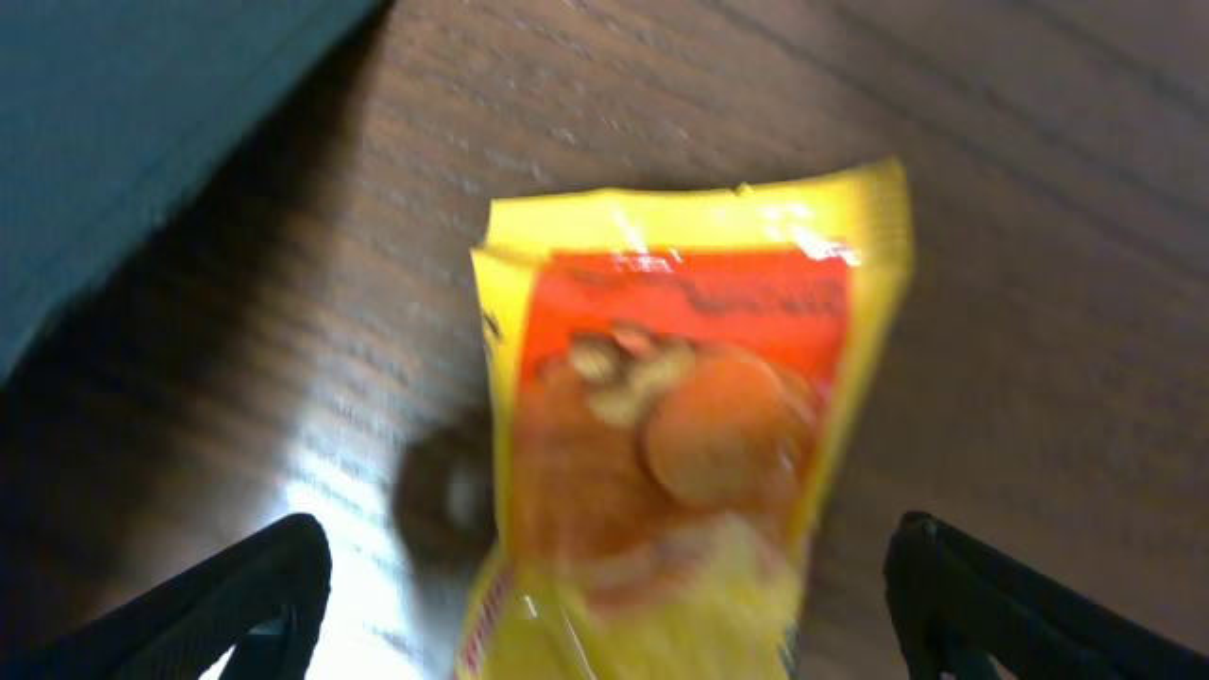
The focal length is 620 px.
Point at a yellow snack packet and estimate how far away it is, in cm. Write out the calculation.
Location: (690, 308)
Endpoints: (493, 413), (848, 426)
Span in pixels = sqrt((848 - 493)**2 + (426 - 413)**2) = 355 px
True span ~ 5.1 cm
Distance = focal length * true span / span in pixels = 620 * 5.1 / 355 = 8.9 cm
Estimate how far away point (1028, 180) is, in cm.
11.5
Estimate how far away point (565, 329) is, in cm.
8.9
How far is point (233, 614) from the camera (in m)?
0.075
